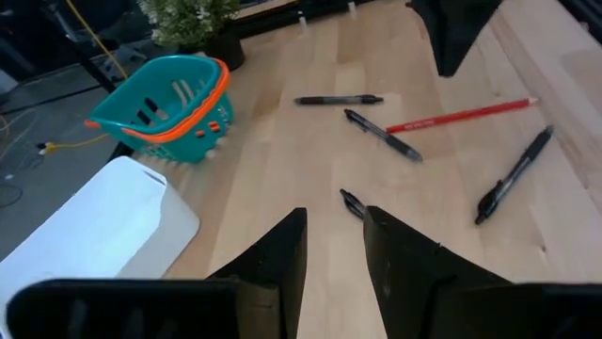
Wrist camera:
how far away is the spot at pixel <401, 118> from the camera in this shot
Along the camera's viewing axis, the spot at pixel <401, 118> is 39.4 cm out.
Need the farther of the spot at pixel <23, 77> and the spot at pixel <447, 72> from the camera.
Of the two, the spot at pixel <23, 77> and the spot at pixel <447, 72>, the farther is the spot at pixel <23, 77>.
What's the range from the camera to the spot at pixel <75, 210>?
The camera depth at the spot at pixel <75, 210> is 38.4 cm.
What's the depth of the spot at pixel <71, 95> in this frame?
The spot at pixel <71, 95> lies at roughly 356.5 cm from the camera.
Which of the spot at pixel <419, 171> and the spot at pixel <150, 42> is the camera farther from?
Out of the spot at pixel <419, 171> and the spot at pixel <150, 42>, the one further from the camera is the spot at pixel <150, 42>.
Using depth, how far is the spot at pixel <419, 171> from the spot at pixel <23, 77>?
A string stretched from the spot at pixel <419, 171> to the spot at pixel <23, 77> would measure 548.6 cm.
what's the real distance the spot at pixel <75, 210> to the spot at pixel <71, 95>
In the real scene, the spot at pixel <75, 210> and the spot at pixel <71, 95> are separated by 413.1 cm, point to point.
